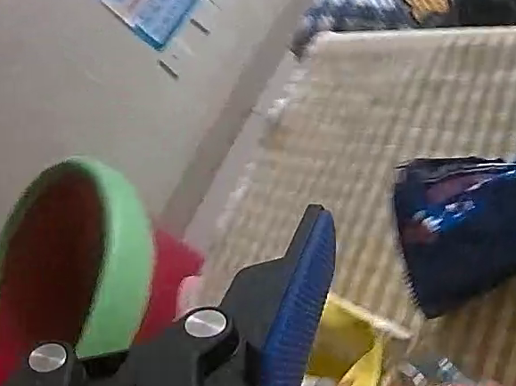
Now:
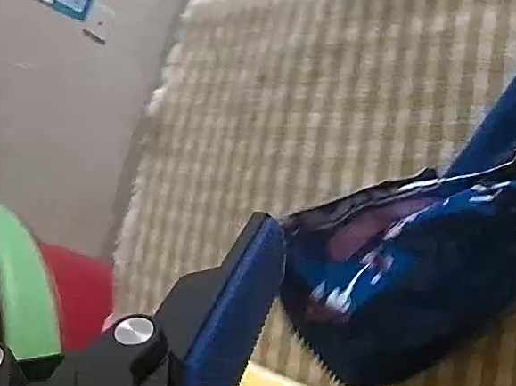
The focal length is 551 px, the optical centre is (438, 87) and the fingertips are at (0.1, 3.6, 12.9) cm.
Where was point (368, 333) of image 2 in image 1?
[440, 260]
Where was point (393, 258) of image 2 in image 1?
[473, 202]
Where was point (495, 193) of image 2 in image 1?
out of view
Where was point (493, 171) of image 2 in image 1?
out of view
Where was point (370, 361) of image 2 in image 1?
[435, 286]
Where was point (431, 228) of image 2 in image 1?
[497, 188]
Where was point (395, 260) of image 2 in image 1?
[474, 203]
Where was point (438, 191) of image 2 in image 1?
[506, 168]
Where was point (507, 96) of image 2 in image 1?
out of view
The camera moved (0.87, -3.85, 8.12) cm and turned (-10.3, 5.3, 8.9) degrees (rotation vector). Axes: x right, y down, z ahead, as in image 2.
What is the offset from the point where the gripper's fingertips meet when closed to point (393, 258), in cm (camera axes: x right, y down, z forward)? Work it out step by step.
Same point in image 1: (473, 202)
Lens distortion: small
With the camera's turn undone = (473, 202) rotated by (10.3, -5.3, -8.9) degrees = (431, 99)
Disparity in y = 99 - 258 = -159 px
Pixels from centre = 99 - 87 = 12 px
Depth = (focal length · move down - pixels from centre · move ahead) / disparity = (551 · (-3.85) - 12 · 8.12) / (-159) = (-2121.35 - 97.44) / (-159) = -2218.79 / (-159) = 14.0 cm
Right of the camera ≈ -1.2 cm
Down from the camera ≈ 4.5 cm
From the fingertips = (right, down, depth) - fingertips = (-1.2, 4.5, 14.0) - (0.1, 3.6, 12.9) = (-1.3, 0.9, 1.1) cm
Between the fingers? maybe
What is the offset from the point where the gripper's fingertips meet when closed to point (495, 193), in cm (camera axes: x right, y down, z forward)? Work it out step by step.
Same point in image 1: out of view, so can't triangulate
Estimated depth ≈ 13.7 cm
Right of the camera = (x - centre x) · depth / focal length = (495 - 438) · 13.7 / 551 = 1.4 cm
Down from the camera = (y - centre y) · depth / focal length = (193 - 87) · 13.7 / 551 = 2.6 cm
From the fingertips = (right, down, depth) - fingertips = (1.4, 2.6, 13.7) - (0.1, 3.6, 12.9) = (1.3, -1.0, 0.8) cm
Between the fingers? maybe
